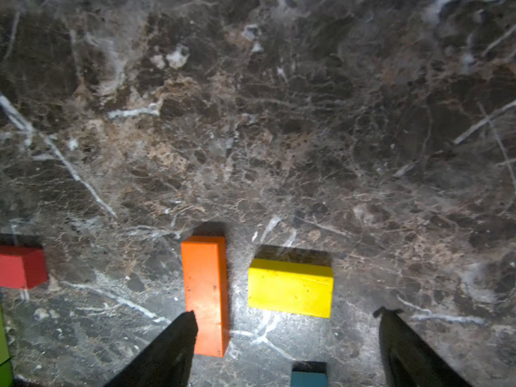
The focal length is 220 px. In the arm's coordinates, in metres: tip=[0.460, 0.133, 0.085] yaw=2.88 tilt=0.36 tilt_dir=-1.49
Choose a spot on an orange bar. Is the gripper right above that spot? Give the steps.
Orange bar: at (206, 295)
Where the gripper would land: (296, 259)
Offset right in the picture ~ -0.067 m
Offset up in the picture ~ -0.026 m
Picture right, in the arm's axes = (cos(yaw), sin(yaw)) = (cos(2.88), sin(2.88)) = (-0.966, 0.259)
Picture up, in the arm's axes = (-sin(yaw), cos(yaw)) = (-0.259, -0.966)
Move = offset right * picture right + offset up * picture up = -0.067 * (-0.966, 0.259) + (-0.026) * (-0.259, -0.966) = (0.071, 0.008) m
Target = tip + move = (0.460, 0.133) + (0.071, 0.008) = (0.531, 0.141) m
Length of the move = sqrt(0.071**2 + 0.008**2) = 0.071 m
Lined up (within 0.02 m)? 0.071 >= 0.02, so no
